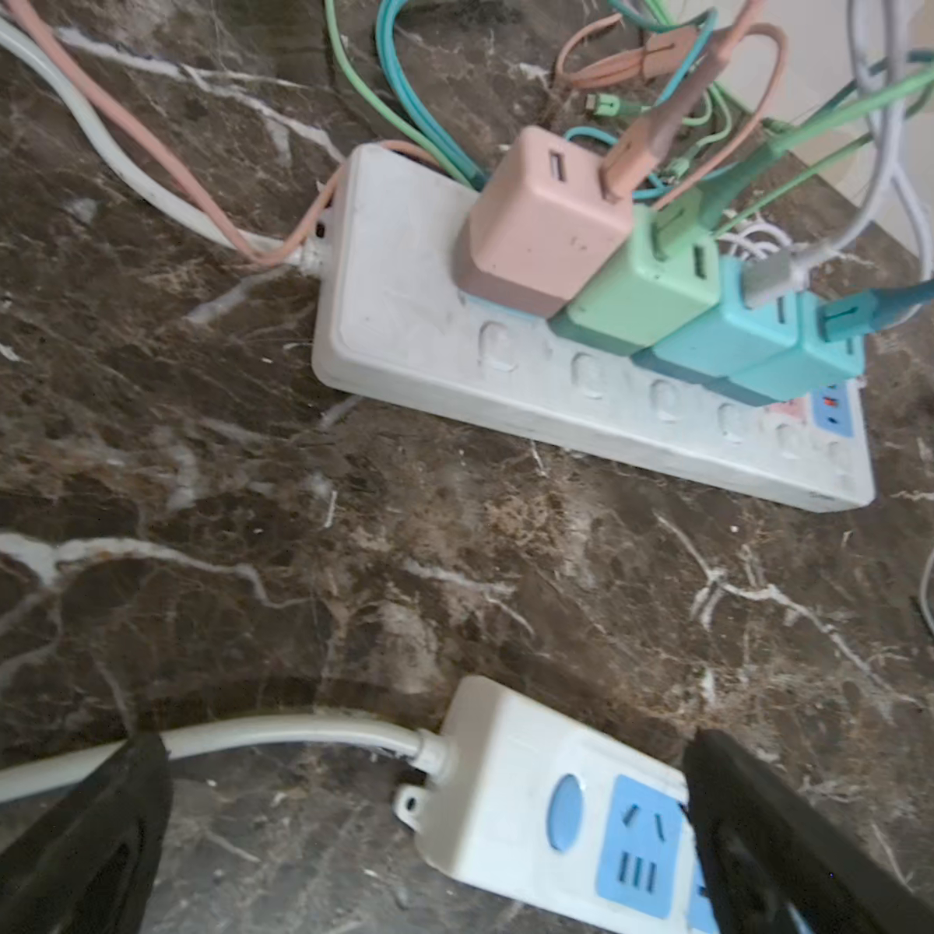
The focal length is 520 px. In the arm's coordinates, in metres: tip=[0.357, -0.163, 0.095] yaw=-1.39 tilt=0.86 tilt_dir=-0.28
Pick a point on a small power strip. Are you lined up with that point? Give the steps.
Small power strip: at (534, 809)
Spot straight below the gripper: (310, 704)
Offset right in the picture ≈ 0.063 m
Offset up in the picture ≈ -0.029 m
Picture right, in the arm's axes = (cos(yaw), sin(yaw)) = (cos(-1.39), sin(-1.39)) = (0.180, -0.984)
Picture up, in the arm's axes = (-sin(yaw), cos(yaw)) = (0.984, 0.180)
Move = offset right × picture right + offset up × picture up = 0.063 × (0.180, -0.984) + (-0.029) × (0.984, 0.180) = (-0.017, -0.067) m
Target = tip + move = (0.357, -0.163) + (-0.017, -0.067) = (0.340, -0.230) m
Distance to move = √((-0.017)² + (-0.067)²) = 0.069 m
Lined up (within 0.02 m)? 0.069 ≥ 0.02, so no
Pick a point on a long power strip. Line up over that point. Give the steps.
Long power strip: at (413, 324)
Spot straight below the gripper: (310, 704)
Offset right in the picture ≈ 0.019 m
Offset up in the picture ≈ 0.113 m
Picture right, in the arm's axes = (cos(yaw), sin(yaw)) = (cos(-1.39), sin(-1.39)) = (0.180, -0.984)
Picture up, in the arm's axes = (-sin(yaw), cos(yaw)) = (0.984, 0.180)
Move = offset right × picture right + offset up × picture up = 0.019 × (0.180, -0.984) + 0.113 × (0.984, 0.180) = (0.115, 0.002) m
Target = tip + move = (0.357, -0.163) + (0.115, 0.002) = (0.472, -0.161) m
Distance to move = √(0.115² + 0.002²) = 0.115 m
Already lined up (within 0.02 m)? 0.115 ≥ 0.02, so no
